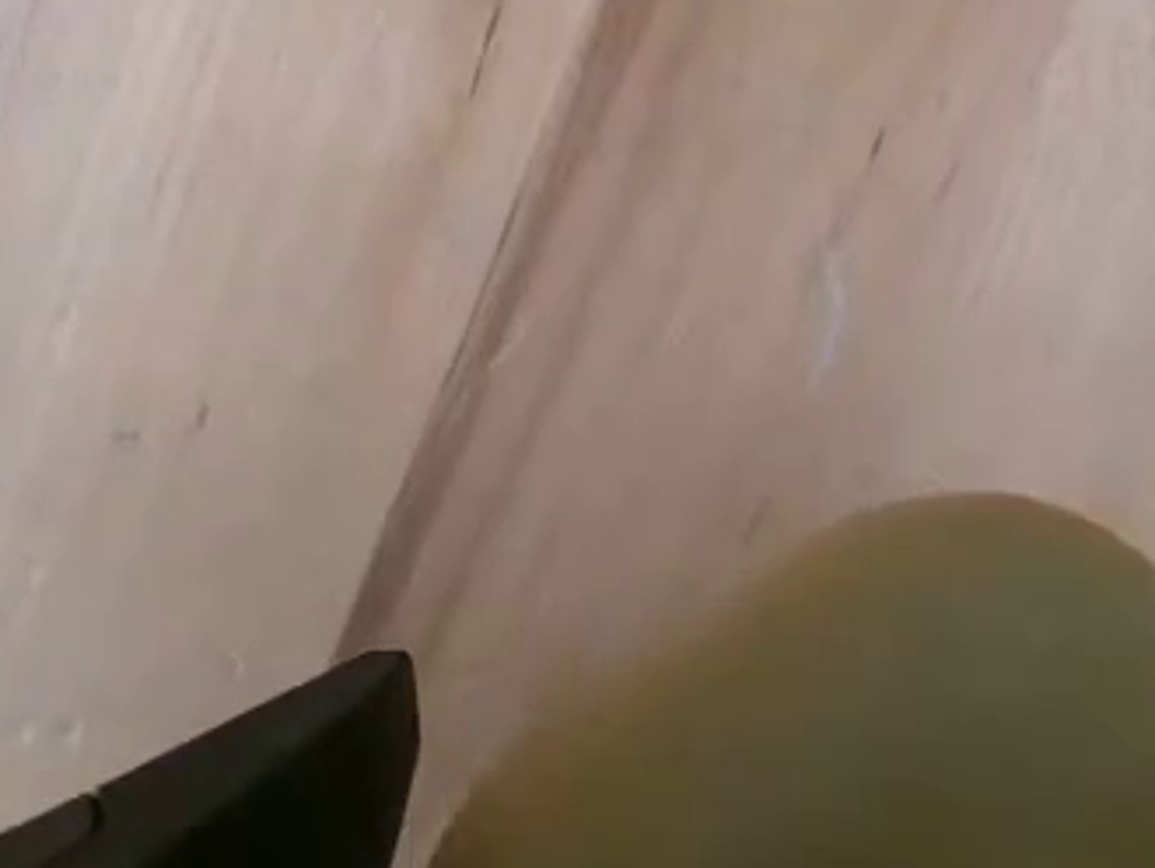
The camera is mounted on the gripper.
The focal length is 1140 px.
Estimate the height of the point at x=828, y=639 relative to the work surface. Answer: 3.5 centimetres
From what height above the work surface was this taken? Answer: 11.9 centimetres
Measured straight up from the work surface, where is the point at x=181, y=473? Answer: 0.0 centimetres
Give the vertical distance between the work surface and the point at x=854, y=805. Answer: 3.8 centimetres
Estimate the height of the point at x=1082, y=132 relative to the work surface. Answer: 0.0 centimetres
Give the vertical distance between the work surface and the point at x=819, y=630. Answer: 3.4 centimetres
